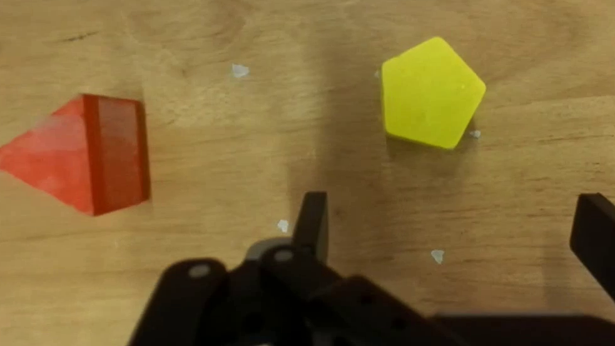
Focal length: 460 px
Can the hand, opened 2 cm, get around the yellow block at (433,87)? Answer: No
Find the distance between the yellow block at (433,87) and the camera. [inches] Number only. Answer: 7.0
